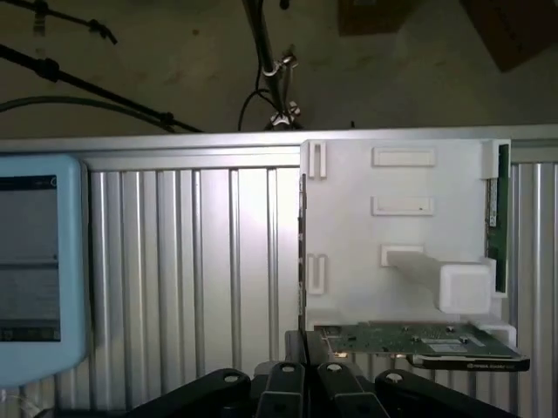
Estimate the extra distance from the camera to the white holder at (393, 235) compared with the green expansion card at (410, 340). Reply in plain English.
Roughly 5.0 cm farther from the camera.
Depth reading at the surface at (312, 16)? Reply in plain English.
The surface at (312, 16) sits about 119.3 cm away.
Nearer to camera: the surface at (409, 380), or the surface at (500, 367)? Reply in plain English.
The surface at (409, 380).
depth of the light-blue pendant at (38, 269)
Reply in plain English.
The camera is 33.6 cm from the light-blue pendant at (38, 269).
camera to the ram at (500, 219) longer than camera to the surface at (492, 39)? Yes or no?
No.
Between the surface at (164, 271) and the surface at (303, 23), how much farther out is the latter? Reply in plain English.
83.2 cm behind.
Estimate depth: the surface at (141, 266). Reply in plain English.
About 36.4 cm from the camera.
